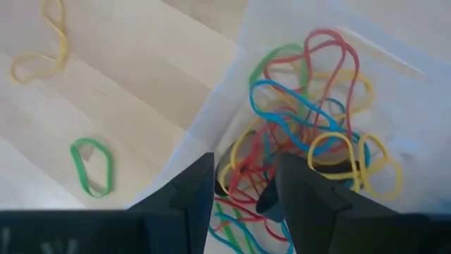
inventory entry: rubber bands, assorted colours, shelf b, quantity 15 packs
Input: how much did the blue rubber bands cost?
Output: i can't tell the price of the blue rubber bands from a photo.
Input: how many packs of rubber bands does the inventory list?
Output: 15 packs
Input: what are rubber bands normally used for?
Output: holding things together in a bundle
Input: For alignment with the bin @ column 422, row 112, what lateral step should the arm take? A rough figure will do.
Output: right: 135 millimeters
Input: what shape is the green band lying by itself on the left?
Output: it's a closed loop, kind of a stretched-out oval.
